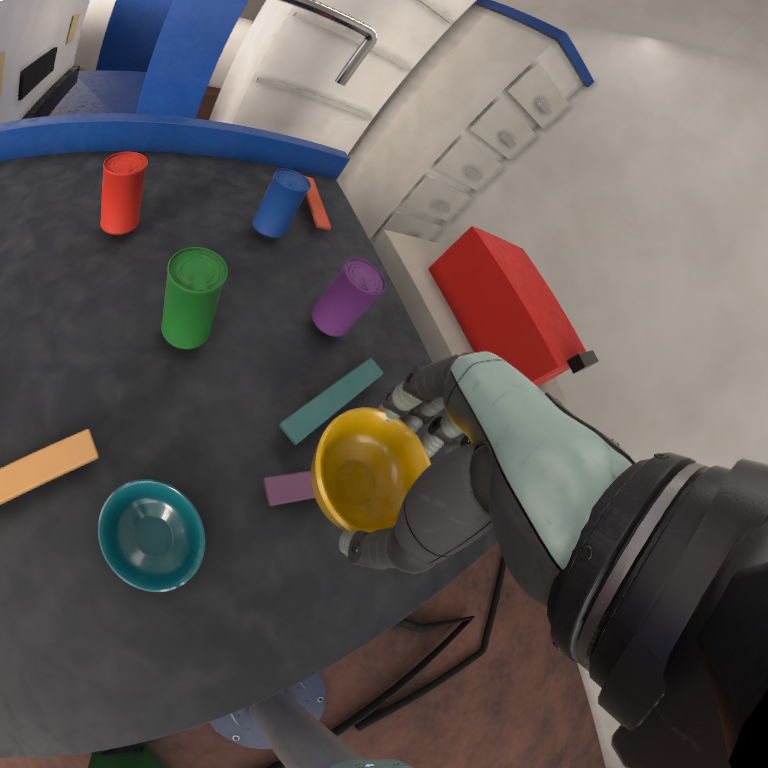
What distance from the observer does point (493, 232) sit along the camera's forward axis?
6.383 feet

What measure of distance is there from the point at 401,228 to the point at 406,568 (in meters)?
2.262

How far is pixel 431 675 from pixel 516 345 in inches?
60.70

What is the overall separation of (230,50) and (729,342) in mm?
4986

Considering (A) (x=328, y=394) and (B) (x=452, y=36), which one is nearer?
(A) (x=328, y=394)

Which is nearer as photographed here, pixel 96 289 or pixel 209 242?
pixel 96 289

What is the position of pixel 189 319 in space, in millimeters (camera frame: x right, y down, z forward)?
(-195, -65, 293)

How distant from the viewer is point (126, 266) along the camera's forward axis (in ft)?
1.115

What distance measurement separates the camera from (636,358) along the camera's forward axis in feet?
4.672

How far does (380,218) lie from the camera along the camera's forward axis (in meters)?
2.055

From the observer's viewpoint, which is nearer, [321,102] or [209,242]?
[209,242]

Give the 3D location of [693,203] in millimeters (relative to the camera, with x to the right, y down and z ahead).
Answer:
(1572, -917, 1003)

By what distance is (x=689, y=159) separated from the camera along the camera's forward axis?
932 mm

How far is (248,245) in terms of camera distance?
482 mm

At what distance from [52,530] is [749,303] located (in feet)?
7.423

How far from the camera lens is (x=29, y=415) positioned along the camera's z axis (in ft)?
0.676

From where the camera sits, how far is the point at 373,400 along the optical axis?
1.600 feet

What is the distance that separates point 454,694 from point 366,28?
2442 mm

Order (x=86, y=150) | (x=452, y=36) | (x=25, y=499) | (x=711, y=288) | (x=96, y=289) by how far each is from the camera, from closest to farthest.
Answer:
(x=25, y=499) < (x=96, y=289) < (x=86, y=150) < (x=711, y=288) < (x=452, y=36)

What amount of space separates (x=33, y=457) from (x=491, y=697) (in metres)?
2.207

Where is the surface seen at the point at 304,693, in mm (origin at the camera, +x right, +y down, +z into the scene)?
(-274, 1065, 783)

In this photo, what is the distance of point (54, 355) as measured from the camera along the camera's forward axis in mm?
245

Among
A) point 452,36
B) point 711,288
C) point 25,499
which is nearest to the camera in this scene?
point 25,499
